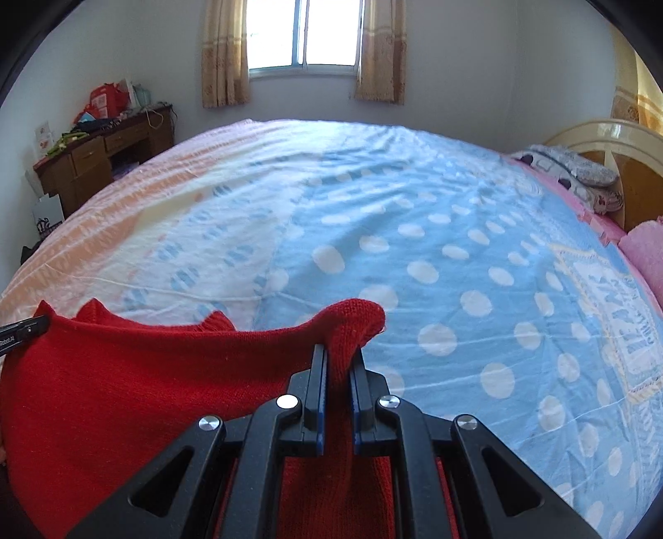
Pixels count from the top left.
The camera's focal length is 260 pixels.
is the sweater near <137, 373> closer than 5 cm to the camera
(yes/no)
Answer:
No
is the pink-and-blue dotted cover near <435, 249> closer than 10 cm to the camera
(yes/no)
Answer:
No
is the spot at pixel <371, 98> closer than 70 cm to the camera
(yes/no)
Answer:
No
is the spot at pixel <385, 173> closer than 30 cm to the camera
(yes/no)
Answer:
No
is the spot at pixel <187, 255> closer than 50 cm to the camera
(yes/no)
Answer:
Yes
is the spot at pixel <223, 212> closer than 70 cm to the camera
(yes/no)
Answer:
Yes
